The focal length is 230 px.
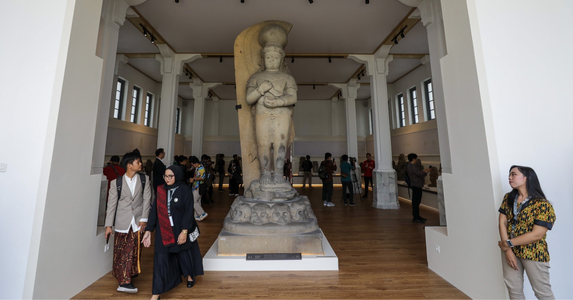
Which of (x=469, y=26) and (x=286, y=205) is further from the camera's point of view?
(x=286, y=205)

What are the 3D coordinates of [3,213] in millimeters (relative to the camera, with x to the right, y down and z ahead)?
(-2323, 522, 1919)

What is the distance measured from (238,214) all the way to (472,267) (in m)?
2.50

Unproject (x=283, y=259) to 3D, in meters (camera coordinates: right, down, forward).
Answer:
(-0.03, 1.27, 2.70)

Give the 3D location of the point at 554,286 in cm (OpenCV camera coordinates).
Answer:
(209, 106, 182)

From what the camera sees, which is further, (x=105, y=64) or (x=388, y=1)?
(x=388, y=1)

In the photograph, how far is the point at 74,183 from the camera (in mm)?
2244

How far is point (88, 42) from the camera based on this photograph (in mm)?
2352

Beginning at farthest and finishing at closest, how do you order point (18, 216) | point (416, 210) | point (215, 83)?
1. point (215, 83)
2. point (416, 210)
3. point (18, 216)

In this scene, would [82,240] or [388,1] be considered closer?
[82,240]

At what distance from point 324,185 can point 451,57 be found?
17.3 ft

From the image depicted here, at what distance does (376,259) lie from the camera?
3.02 meters

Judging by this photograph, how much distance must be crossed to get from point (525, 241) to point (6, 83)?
13.8 feet

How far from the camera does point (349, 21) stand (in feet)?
18.6

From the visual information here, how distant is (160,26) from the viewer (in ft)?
19.0

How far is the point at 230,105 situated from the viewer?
1388cm

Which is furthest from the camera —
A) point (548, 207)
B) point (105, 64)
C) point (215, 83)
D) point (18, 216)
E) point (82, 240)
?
point (215, 83)

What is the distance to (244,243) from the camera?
2850 mm

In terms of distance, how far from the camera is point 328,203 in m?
6.75

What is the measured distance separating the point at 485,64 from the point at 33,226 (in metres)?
4.02

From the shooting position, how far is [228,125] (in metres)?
13.7

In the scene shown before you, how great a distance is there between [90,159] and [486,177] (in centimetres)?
379

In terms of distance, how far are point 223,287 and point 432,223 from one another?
4401 mm
